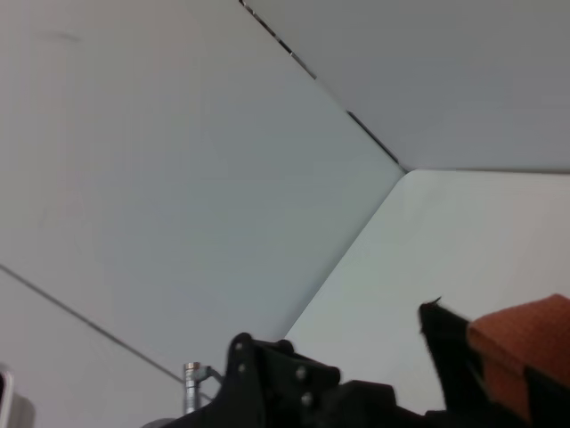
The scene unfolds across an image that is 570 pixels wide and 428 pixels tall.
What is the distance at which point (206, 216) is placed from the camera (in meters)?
0.686

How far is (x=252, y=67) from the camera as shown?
0.684 metres

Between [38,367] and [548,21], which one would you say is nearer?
[548,21]

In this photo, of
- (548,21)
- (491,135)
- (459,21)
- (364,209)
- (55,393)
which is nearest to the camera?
(548,21)

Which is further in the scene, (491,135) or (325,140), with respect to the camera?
(325,140)

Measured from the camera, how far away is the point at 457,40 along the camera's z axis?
467 millimetres

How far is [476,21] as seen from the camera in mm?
431

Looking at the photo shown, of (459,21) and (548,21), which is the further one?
(459,21)

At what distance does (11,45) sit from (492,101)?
19.37 inches

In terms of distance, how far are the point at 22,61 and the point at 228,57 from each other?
9.02 inches

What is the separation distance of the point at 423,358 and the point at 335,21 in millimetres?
353

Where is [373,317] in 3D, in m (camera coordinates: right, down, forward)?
(0.092, 0.114, 0.601)

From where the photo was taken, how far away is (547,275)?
0.457m

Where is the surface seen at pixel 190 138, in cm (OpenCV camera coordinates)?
(-12.4, -9.4, 66.4)

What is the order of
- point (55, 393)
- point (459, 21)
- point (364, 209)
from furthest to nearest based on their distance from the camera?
point (364, 209)
point (55, 393)
point (459, 21)

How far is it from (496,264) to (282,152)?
31.7 centimetres

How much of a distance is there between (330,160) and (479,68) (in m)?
0.293

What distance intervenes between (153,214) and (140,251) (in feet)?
0.159

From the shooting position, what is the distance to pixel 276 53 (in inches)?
27.31

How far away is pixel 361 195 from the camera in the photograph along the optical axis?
76.7cm

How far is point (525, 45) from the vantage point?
418 mm

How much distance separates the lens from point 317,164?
0.737m

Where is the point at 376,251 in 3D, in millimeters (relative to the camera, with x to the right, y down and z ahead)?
(109, 47, 687)
